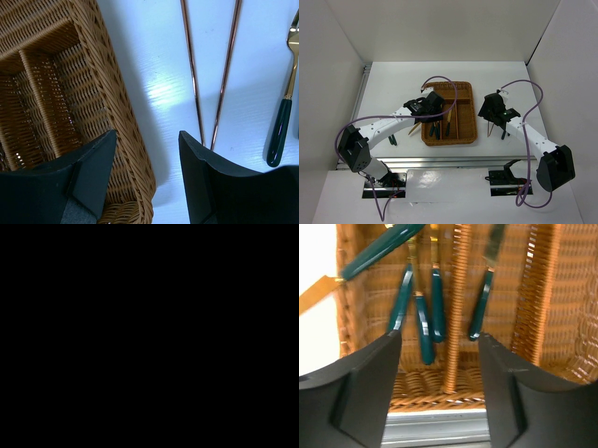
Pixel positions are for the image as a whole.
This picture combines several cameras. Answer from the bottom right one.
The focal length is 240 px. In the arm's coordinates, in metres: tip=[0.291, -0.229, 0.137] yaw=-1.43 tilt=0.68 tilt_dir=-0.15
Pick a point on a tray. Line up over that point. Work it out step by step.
Tray: pixel (594, 283)
Spot straight below the gripper: (419, 301)
Error right in the picture ≈ 0.212 m
Error up in the picture ≈ 0.014 m
Picture right, in the arm's axes = (cos(yaw), sin(yaw)) = (cos(-1.43), sin(-1.43)) = (0.140, -0.990)
Picture up, in the arm's axes = (-sin(yaw), cos(yaw)) = (0.990, 0.140)
Move = error right · picture right + error up · picture up = 0.212 · (0.140, -0.990) + 0.014 · (0.990, 0.140) = (0.044, -0.208) m
Goal = tip + move = (0.291, -0.229) + (0.044, -0.208) = (0.335, -0.437) m
Length of the move = √(0.044² + (-0.208)²) = 0.213 m
Lined up already (within 0.02 m)? 0.213 ≥ 0.02, so no
